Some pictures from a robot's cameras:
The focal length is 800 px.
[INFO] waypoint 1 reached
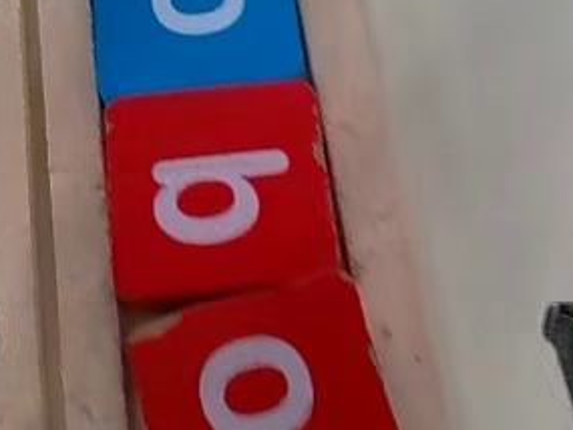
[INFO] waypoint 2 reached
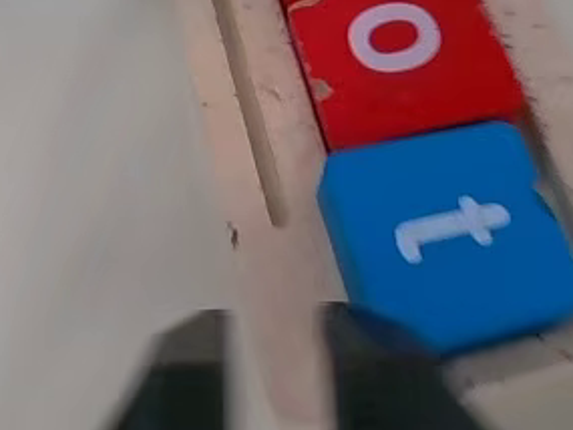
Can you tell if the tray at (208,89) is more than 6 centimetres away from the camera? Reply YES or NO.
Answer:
YES
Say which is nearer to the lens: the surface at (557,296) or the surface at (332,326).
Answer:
surface at (332,326)
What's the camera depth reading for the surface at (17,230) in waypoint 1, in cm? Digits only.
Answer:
11.8
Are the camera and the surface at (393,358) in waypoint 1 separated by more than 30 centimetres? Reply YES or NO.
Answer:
NO
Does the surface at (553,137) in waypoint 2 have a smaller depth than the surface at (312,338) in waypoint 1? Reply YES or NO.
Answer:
NO
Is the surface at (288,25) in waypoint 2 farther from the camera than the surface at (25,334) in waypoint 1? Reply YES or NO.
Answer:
YES
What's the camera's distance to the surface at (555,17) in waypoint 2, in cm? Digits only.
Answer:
15.5
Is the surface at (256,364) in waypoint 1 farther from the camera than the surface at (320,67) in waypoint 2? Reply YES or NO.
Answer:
NO
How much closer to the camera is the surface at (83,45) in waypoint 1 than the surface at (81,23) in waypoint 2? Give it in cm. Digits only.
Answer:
3.5
